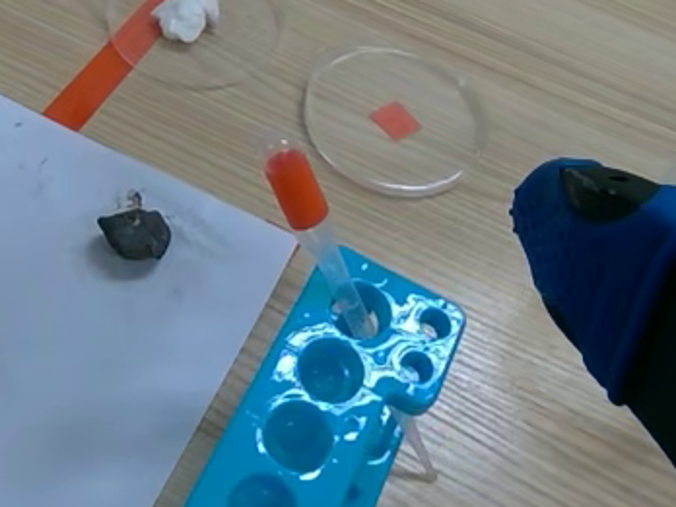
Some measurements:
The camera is 28.5 cm above the table.
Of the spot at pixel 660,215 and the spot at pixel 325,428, the spot at pixel 660,215 is higher.
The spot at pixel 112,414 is 0.0 cm above the table.
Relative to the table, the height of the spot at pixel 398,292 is 7.2 cm.
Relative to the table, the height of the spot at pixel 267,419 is 7.3 cm.
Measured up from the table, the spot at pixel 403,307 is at 7.2 cm.
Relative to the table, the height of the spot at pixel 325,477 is 7.2 cm.
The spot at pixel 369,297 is 7.1 cm above the table.
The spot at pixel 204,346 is 0.0 cm above the table.
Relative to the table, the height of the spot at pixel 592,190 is 21.1 cm.
